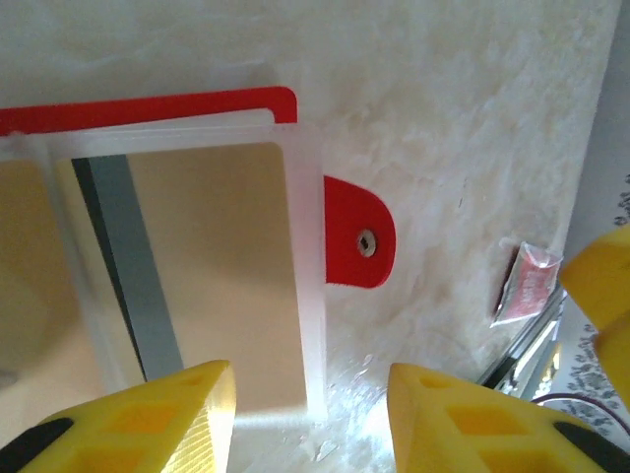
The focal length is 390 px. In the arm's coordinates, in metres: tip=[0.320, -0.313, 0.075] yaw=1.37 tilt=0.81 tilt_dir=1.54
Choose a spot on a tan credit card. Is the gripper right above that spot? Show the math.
Tan credit card: pixel (212, 275)
Going straight down, the gripper lands at: (234, 330)
Gap right in the picture ≈ -0.005 m
Gap up in the picture ≈ 0.018 m
Picture right, in the arm's axes = (cos(yaw), sin(yaw)) = (cos(1.37), sin(1.37)) = (0.199, 0.980)
Picture up, in the arm's axes = (-sin(yaw), cos(yaw)) = (-0.980, 0.199)
Move = gap right × picture right + gap up × picture up = -0.005 × (0.199, 0.980) + 0.018 × (-0.980, 0.199) = (-0.019, -0.001) m
Target = tip + move = (0.320, -0.313) + (-0.019, -0.001) = (0.301, -0.314) m
Distance to move = √((-0.019)² + (-0.001)²) = 0.019 m
Lined up (within 0.02 m)? 0.019 < 0.02, so yes
